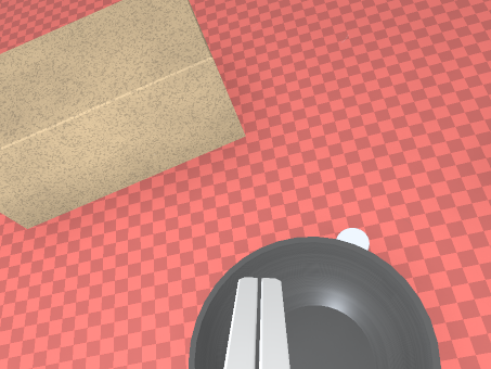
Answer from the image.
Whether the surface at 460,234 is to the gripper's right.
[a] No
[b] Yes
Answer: b
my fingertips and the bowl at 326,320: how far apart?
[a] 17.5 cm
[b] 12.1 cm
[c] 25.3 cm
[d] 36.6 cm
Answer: b
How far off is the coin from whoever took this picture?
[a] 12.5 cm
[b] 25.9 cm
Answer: b
